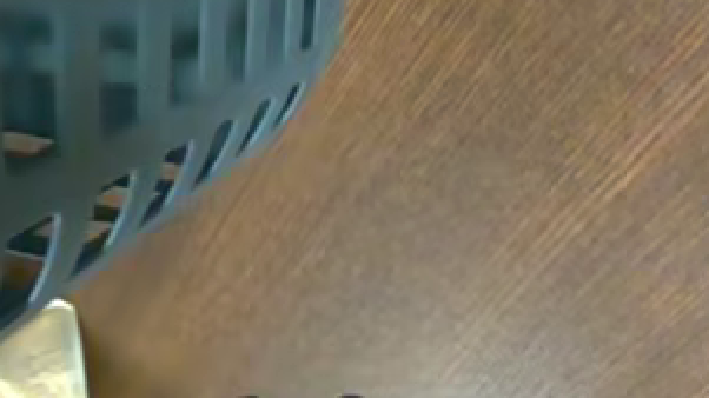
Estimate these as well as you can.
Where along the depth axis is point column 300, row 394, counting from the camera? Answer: Somewhere near 12.6 in.
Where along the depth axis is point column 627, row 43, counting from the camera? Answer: Somewhere near 9.0 in.
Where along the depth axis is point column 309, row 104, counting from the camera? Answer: Somewhere near 11.0 in.
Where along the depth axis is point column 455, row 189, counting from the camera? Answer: Somewhere near 10.5 in.
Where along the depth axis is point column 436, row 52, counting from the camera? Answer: Somewhere near 10.0 in.
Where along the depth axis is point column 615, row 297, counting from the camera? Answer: Somewhere near 10.0 in.
